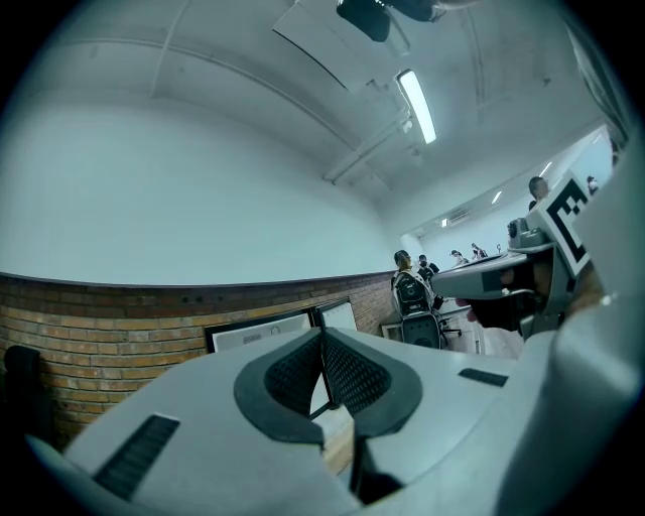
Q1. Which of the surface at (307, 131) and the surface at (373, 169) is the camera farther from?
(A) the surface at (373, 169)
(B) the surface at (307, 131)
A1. (A) the surface at (373, 169)

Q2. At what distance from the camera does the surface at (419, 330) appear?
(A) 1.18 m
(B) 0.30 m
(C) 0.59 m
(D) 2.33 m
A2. (A) 1.18 m

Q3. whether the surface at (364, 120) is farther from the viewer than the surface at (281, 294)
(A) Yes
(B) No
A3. (A) Yes

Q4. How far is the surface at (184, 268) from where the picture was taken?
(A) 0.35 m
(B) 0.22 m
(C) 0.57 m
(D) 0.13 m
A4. (C) 0.57 m

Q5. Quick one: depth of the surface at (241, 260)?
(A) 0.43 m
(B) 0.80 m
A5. (B) 0.80 m

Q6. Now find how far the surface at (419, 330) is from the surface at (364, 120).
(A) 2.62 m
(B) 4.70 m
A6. (A) 2.62 m

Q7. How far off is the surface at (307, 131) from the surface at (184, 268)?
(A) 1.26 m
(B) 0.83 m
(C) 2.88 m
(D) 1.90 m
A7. (D) 1.90 m

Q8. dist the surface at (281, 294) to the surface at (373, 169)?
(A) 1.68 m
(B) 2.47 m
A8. (B) 2.47 m

